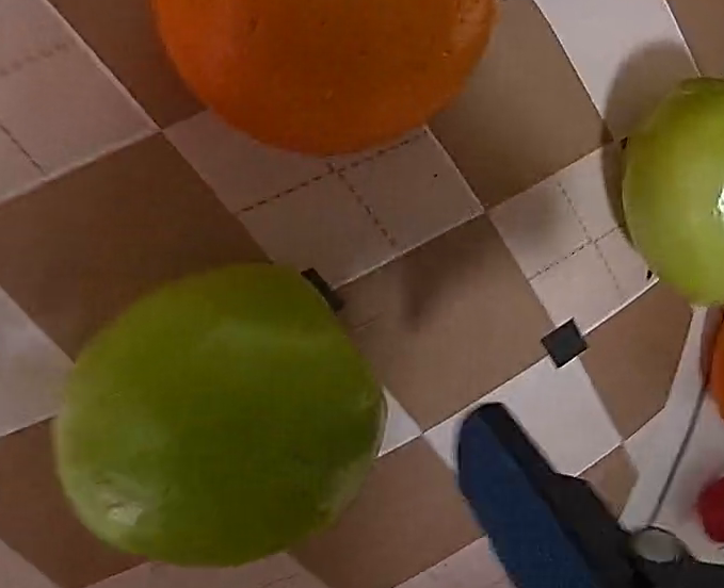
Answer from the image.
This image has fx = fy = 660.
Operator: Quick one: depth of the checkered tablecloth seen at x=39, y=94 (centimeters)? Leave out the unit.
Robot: 11.8
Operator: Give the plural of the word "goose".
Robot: Geese
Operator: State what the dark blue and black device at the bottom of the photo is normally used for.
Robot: Gripping and picking things up
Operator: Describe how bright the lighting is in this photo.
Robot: Fairly dim, with soft shadows
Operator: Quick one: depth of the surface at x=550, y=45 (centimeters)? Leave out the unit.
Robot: 16.5
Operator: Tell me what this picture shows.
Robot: Round green and orange fruit-like objects sit on a brown and white checkered surface, with a dark blue and black gripper finger reaching in from the bottom.
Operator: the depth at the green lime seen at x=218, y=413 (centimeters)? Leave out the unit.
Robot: 10.4
